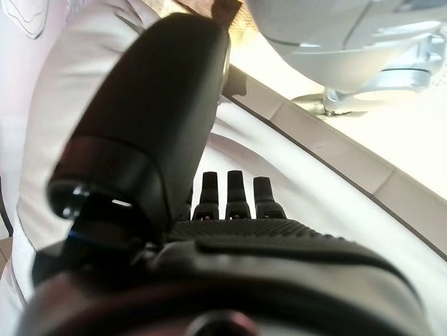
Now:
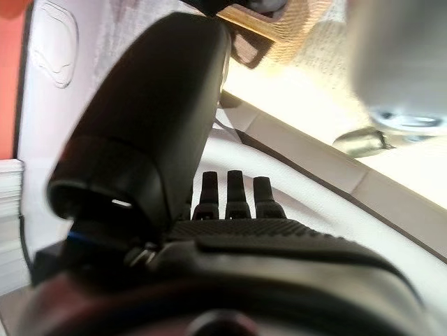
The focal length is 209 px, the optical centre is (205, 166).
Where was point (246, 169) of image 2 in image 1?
hidden
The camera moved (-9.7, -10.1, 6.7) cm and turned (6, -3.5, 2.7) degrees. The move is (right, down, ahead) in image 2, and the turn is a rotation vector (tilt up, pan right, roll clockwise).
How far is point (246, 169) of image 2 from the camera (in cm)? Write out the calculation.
Match in image 1: hidden, so can't triangulate
Depth by eye ≈ 36.2 cm
